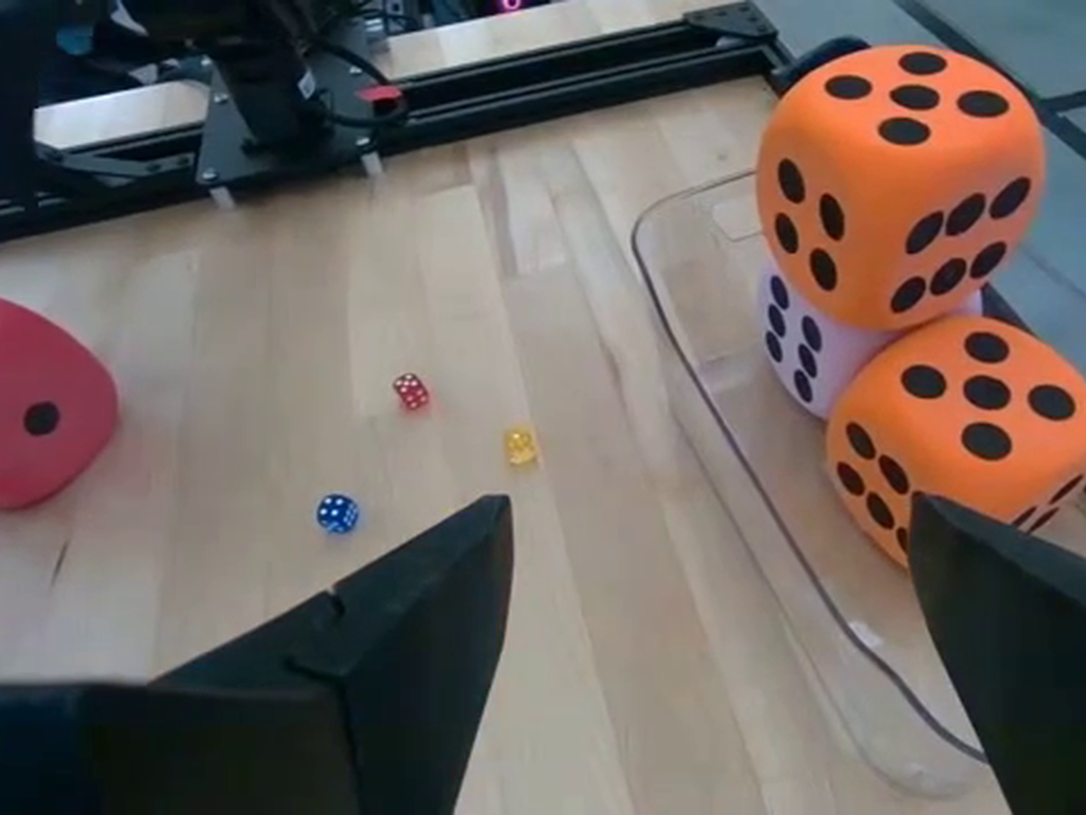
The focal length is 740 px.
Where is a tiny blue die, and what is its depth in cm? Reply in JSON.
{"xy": [340, 508], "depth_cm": 35.1}
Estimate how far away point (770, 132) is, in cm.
28.1
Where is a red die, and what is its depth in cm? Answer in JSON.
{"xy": [23, 388], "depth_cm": 34.8}
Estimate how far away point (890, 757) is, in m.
0.278
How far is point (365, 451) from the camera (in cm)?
38.3
